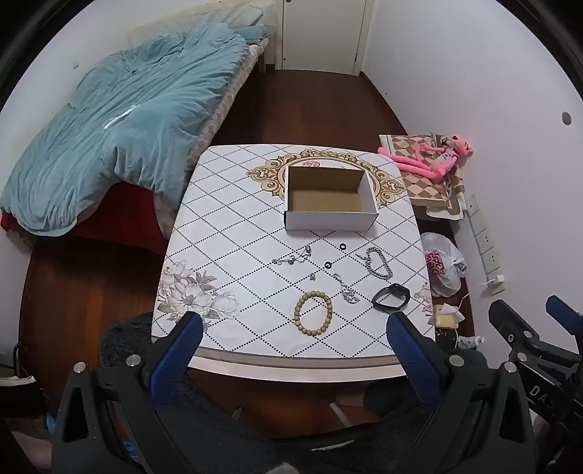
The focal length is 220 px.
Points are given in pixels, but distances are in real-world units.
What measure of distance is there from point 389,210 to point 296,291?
0.30m

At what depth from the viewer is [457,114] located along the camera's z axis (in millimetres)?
728

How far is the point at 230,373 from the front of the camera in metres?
0.33

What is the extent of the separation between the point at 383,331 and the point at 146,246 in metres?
0.75

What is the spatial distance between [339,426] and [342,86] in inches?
99.42

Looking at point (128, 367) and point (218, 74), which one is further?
point (218, 74)

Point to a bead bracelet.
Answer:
[313,310]

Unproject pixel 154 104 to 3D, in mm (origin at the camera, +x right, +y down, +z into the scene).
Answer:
(-382, -396, 433)

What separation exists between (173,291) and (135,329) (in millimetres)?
116

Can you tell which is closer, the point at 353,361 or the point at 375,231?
the point at 353,361

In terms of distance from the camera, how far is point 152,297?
81.0 centimetres

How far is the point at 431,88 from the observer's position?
2.831 ft

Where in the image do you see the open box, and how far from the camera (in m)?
(329, 221), 0.430 m

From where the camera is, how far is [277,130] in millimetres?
1315

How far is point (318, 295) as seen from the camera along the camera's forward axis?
0.40 m

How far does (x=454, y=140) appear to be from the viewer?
0.71 m

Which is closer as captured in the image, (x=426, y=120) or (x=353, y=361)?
(x=353, y=361)

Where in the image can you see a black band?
(391, 298)

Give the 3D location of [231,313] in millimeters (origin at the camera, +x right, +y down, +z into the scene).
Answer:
(-111, 117, 381)

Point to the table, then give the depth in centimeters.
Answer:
[226, 255], 43.0 centimeters

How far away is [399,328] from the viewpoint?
94mm
